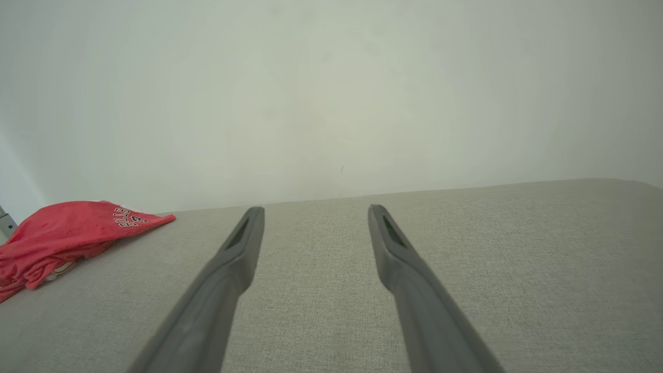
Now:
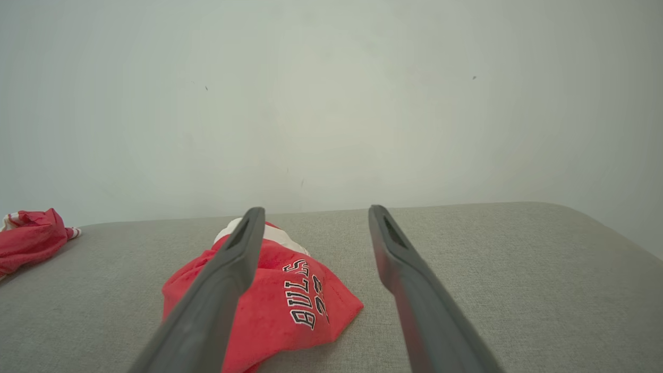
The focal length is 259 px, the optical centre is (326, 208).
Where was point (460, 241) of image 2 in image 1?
[527, 221]
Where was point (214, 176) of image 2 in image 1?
[255, 165]
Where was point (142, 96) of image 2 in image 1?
[184, 90]
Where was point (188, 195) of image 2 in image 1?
[231, 185]
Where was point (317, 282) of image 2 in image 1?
hidden
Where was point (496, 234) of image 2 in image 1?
[567, 212]
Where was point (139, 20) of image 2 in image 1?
[179, 13]
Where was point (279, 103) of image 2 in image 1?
[318, 86]
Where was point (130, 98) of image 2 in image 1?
[173, 92]
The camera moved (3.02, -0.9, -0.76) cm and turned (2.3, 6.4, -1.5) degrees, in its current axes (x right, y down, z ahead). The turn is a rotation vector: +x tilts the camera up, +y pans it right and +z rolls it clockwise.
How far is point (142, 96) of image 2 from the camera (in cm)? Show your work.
Match in image 1: (184, 90)
Lens distortion: small
Corrected for the turn = (184, 90) rotated by (-2.3, -6.4, 1.5) degrees = (150, 90)
Disparity in x = 150 - 142 = 8 px, too small to triangulate
Depth ≈ 61.0 cm
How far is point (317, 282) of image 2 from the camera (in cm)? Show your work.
Match in image 1: hidden, so can't triangulate
Depth ≈ 23.1 cm
